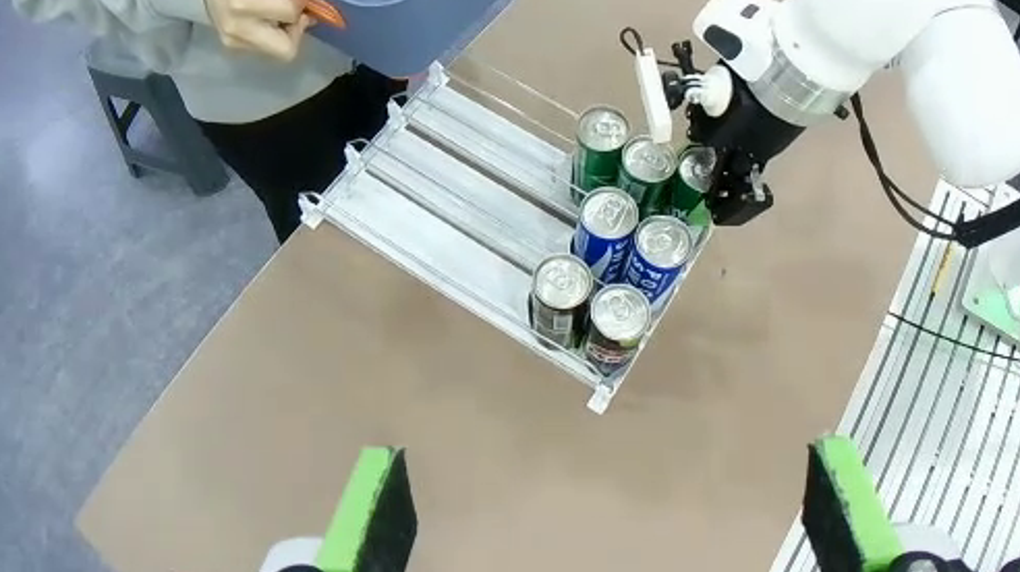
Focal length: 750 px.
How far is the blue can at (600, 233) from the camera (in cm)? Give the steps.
Real span ≈ 4.9 cm
Edge pixels: (577, 227), (631, 242)
Span in the image = √((631 − 577)² + (242 − 227)²) = 56 px
Depth = focal length × real span / span in the image = 750 × 4.9 / 56 = 65.6 cm
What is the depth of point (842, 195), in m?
0.864
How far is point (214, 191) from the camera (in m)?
1.724
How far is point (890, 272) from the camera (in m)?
0.824
